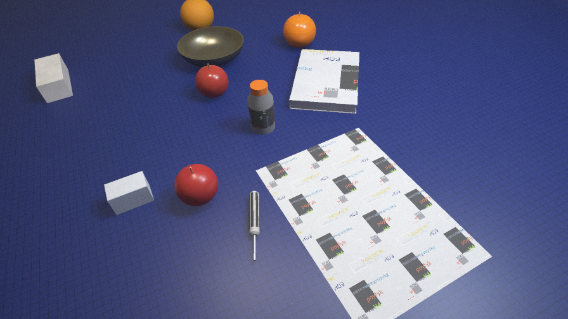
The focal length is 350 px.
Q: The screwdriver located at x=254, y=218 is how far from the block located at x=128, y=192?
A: 191 mm
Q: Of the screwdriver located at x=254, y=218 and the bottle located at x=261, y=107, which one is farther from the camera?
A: The bottle
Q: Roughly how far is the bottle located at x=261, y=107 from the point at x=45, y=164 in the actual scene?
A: 391 mm
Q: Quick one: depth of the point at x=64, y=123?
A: 693 mm
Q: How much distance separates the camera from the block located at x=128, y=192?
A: 521 mm
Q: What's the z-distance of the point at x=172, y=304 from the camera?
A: 443 mm
